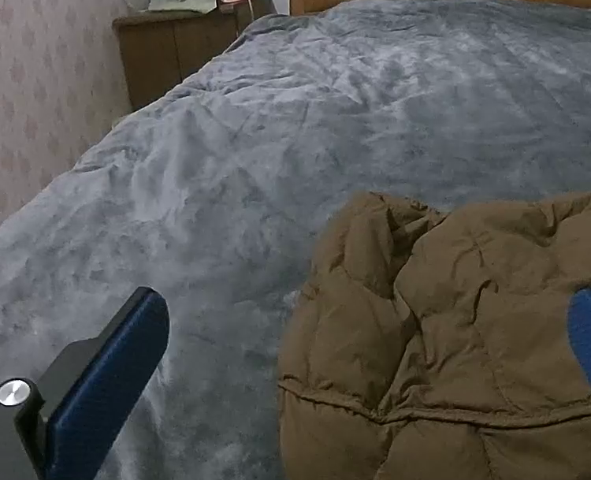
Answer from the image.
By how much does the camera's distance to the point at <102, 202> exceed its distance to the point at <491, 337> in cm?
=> roughly 35.5 centimeters
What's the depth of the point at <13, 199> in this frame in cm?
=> roughly 143.3 centimeters
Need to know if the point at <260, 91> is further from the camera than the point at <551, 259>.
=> yes
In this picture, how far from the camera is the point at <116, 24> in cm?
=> roughly 187.0 centimeters
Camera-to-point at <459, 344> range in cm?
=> roughly 26.7 centimeters
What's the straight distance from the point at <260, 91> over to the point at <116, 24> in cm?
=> roughly 134.2 centimeters
